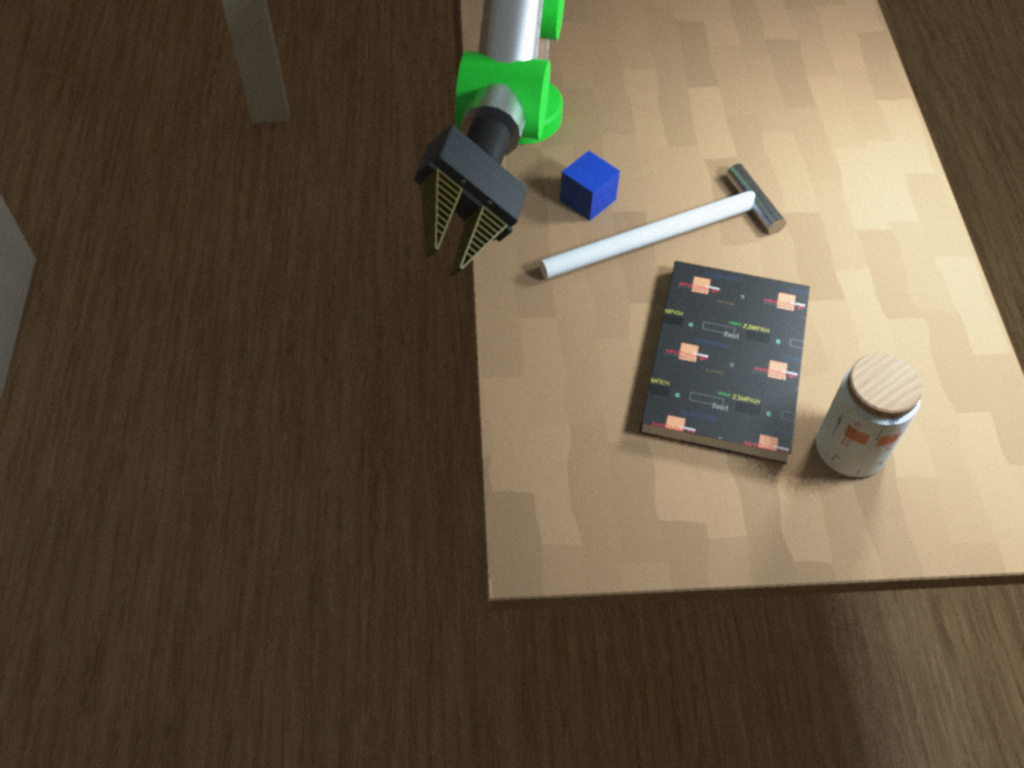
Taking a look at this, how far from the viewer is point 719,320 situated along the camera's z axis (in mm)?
1301

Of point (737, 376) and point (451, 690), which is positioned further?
point (451, 690)

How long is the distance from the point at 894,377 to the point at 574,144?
591mm

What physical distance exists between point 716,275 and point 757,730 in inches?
35.05

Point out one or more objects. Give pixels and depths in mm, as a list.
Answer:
- hammer (674,225): 1386 mm
- book (728,362): 1267 mm

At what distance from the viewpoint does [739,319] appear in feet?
4.27

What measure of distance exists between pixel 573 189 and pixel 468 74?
0.961 feet

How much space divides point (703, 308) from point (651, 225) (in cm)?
14.3

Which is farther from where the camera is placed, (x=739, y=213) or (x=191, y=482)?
(x=191, y=482)

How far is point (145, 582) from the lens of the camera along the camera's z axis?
1967 mm

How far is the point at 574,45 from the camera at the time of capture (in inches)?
63.67

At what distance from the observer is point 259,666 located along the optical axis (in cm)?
188.2

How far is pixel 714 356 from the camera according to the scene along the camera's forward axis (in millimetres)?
1271

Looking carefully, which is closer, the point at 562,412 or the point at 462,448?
the point at 562,412

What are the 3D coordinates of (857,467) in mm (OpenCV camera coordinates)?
(381, 92, 1185)

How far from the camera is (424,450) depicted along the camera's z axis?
2129 millimetres

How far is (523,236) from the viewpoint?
55.24 inches

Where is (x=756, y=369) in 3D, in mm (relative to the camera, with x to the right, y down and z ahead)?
(287, -17, 1261)
